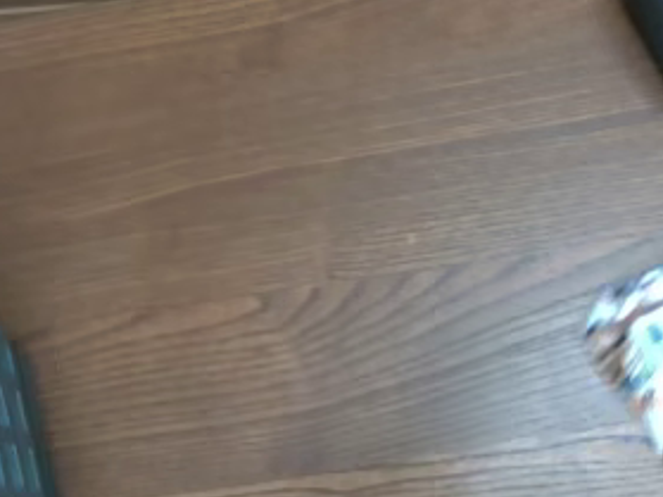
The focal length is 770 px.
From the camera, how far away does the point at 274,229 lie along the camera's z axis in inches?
21.66

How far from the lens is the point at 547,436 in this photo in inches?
18.53

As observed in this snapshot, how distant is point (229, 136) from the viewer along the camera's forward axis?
57.9cm

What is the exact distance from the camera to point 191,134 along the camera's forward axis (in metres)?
0.585

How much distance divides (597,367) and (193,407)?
0.266 metres

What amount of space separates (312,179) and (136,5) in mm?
208

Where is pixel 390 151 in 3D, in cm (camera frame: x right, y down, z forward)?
(4.4, -6.9, 55.1)

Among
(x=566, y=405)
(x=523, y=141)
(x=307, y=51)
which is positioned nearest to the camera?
(x=566, y=405)

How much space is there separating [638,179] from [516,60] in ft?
0.409

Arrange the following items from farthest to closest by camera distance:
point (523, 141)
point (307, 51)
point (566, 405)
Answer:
point (307, 51) > point (523, 141) > point (566, 405)

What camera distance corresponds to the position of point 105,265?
1.858 feet

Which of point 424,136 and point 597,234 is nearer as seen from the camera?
point 597,234

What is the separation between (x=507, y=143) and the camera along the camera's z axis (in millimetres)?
536

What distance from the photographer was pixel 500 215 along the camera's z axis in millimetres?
521

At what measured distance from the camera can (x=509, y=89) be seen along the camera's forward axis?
0.548 meters

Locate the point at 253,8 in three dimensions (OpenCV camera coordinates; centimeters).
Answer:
(-5.7, -18.3, 60.9)

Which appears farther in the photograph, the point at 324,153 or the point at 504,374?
the point at 324,153

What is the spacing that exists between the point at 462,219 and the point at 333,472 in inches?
7.37

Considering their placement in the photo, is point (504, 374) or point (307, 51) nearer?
point (504, 374)

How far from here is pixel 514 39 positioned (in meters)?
0.560

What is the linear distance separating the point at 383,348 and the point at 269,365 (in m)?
0.077

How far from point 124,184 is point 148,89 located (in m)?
0.077

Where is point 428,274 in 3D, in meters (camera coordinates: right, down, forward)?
(0.067, 0.018, 0.518)
